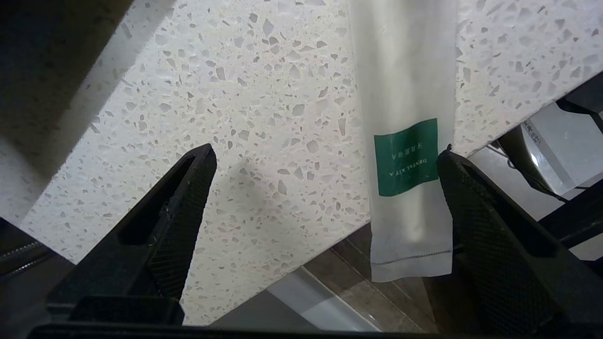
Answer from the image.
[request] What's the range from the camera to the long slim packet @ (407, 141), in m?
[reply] Approximately 0.122 m
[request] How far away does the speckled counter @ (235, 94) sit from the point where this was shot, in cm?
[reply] Approximately 13.1 cm
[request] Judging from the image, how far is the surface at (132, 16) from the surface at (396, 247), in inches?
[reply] Approximately 5.9 in
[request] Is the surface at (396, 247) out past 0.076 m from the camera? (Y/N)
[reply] Y
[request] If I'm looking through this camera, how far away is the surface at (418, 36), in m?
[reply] Approximately 0.107 m
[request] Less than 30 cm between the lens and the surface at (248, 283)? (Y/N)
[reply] Y
